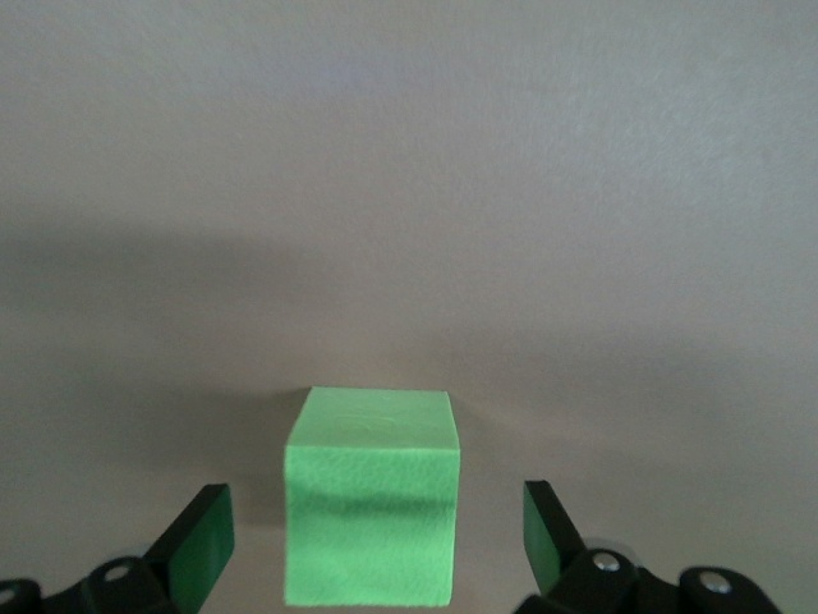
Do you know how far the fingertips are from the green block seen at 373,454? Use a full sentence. The gap between the jaw tips and the green block seen at 373,454 is about 0.018 m.
